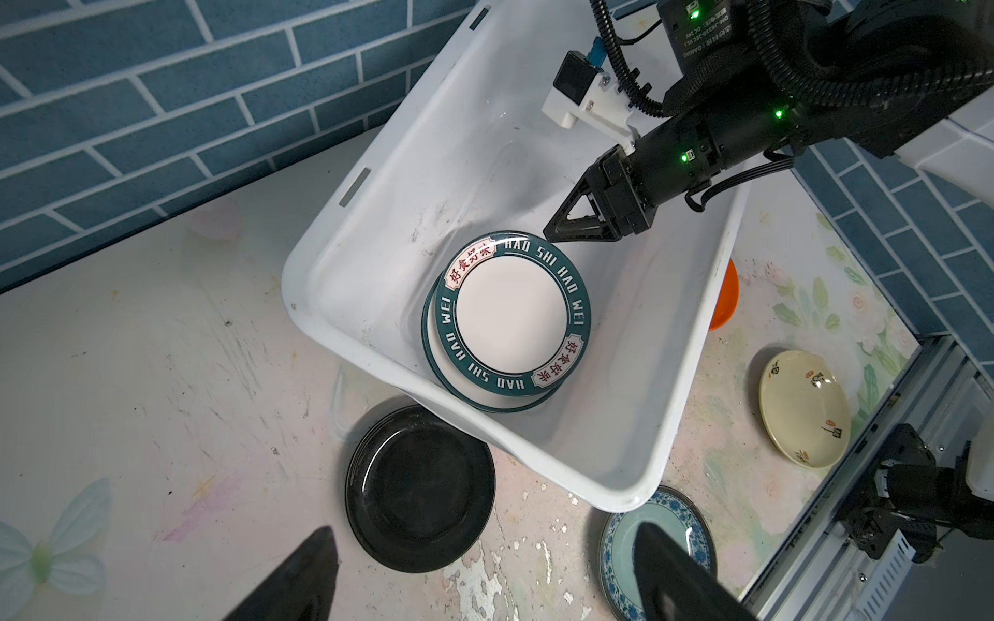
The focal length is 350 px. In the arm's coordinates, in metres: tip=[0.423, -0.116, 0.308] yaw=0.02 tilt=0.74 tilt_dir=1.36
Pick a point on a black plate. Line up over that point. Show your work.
Black plate: pixel (419, 479)
Spot straight below the gripper: (423, 464)
Gap right in the image ≈ -0.002 m
Gap up in the image ≈ -0.014 m
Image right, in the arm's axes = (cos(yaw), sin(yaw)) = (cos(0.02), sin(0.02)) = (1.000, 0.020)
Image up, in the arm's axes = (-sin(yaw), cos(yaw)) = (-0.020, 1.000)
Move = gap right × image right + gap up × image up = -0.002 × (1.000, 0.020) + (-0.014) × (-0.020, 1.000) = (-0.002, -0.014) m
Goal = tip + move = (0.423, -0.116) + (-0.002, -0.014) = (0.421, -0.130) m
Length of the move = √((-0.002)² + (-0.014)²) = 0.014 m
Lined up already (within 0.02 m)? 0.014 < 0.02, so yes
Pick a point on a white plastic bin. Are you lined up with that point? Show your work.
White plastic bin: pixel (474, 166)
Spot straight below the gripper: (423, 464)
Gap right in the image ≈ 0.050 m
Gap up in the image ≈ 0.338 m
Image right, in the arm's axes = (cos(yaw), sin(yaw)) = (cos(0.02), sin(0.02)) = (1.000, 0.020)
Image up, in the arm's axes = (-sin(yaw), cos(yaw)) = (-0.020, 1.000)
Move = gap right × image right + gap up × image up = 0.050 × (1.000, 0.020) + 0.338 × (-0.020, 1.000) = (0.043, 0.339) m
Goal = tip + move = (0.423, -0.116) + (0.043, 0.339) = (0.466, 0.223) m
Length of the move = √(0.043² + 0.339²) = 0.342 m
Lined up (within 0.02 m)? 0.342 ≥ 0.02, so no
